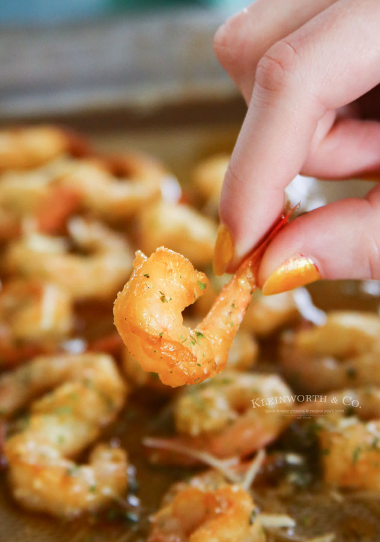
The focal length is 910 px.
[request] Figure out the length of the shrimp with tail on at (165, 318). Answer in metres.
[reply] 0.051 m.
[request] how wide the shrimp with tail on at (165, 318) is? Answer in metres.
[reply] 0.034 m.
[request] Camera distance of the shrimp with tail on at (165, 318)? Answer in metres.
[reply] 0.212 m.
